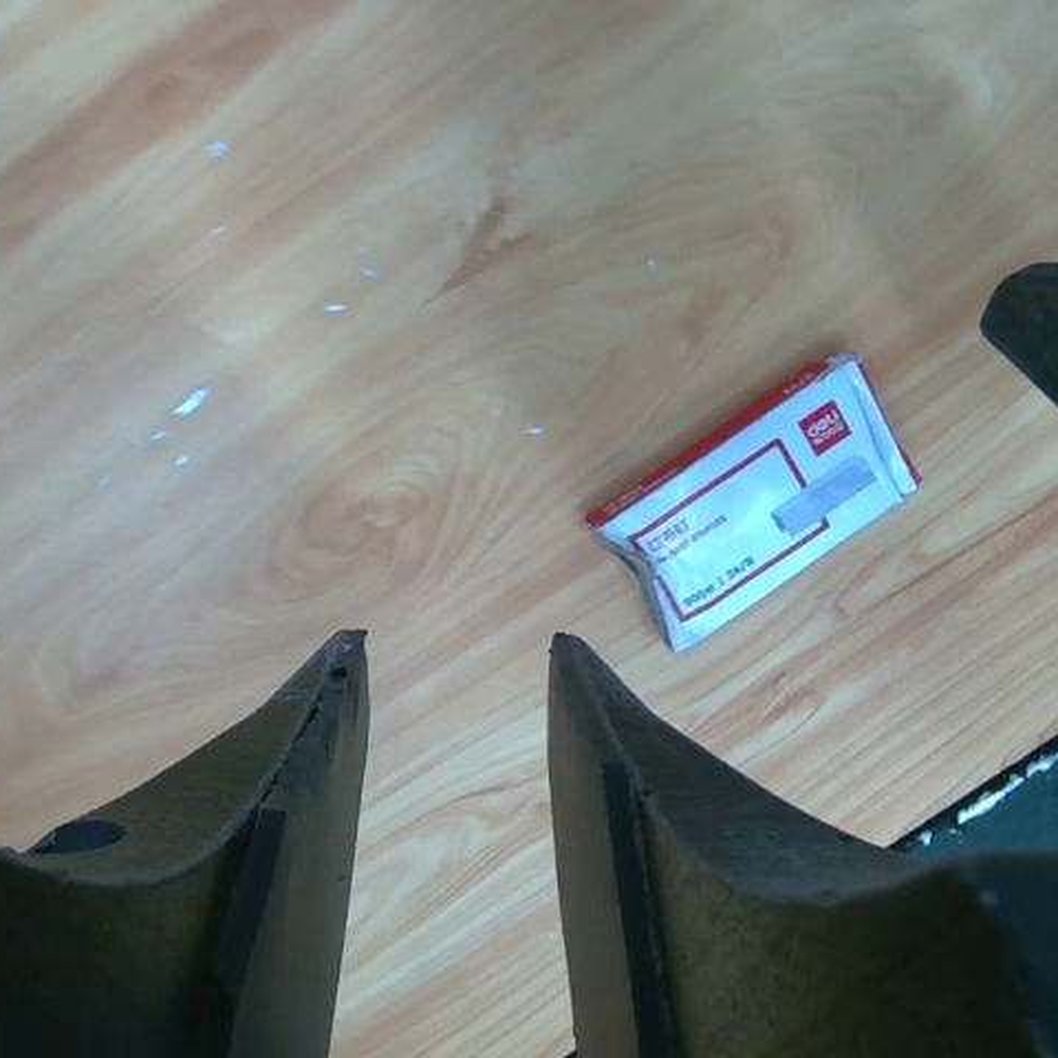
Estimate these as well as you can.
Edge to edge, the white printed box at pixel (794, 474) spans 4.1 centimetres.
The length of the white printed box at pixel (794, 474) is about 6.9 centimetres.
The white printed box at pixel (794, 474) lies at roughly 22.4 centimetres from the camera.
